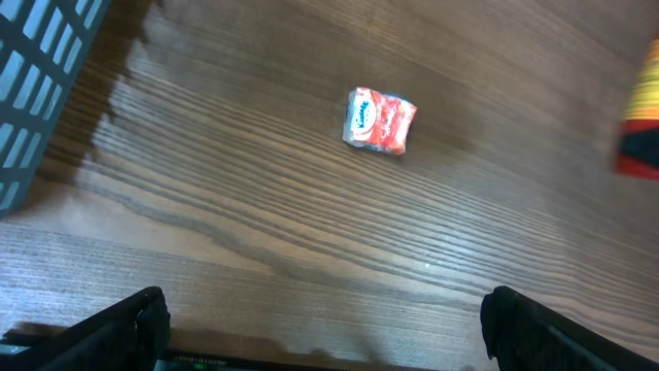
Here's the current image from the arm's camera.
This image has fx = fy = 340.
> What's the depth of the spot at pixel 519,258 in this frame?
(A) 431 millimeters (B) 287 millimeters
A
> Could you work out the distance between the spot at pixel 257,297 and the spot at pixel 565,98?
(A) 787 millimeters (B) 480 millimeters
B
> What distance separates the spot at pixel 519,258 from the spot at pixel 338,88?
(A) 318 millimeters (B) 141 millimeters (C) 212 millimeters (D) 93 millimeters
A
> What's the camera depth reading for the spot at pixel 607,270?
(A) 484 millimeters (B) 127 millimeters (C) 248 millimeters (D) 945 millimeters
A
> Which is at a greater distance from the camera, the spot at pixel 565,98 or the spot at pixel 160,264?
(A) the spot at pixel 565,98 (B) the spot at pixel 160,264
A
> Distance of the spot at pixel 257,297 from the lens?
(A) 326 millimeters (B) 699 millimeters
A
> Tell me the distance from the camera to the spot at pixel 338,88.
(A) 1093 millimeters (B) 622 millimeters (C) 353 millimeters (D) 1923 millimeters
C
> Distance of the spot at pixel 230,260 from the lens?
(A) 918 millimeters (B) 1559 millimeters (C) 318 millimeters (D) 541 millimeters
C
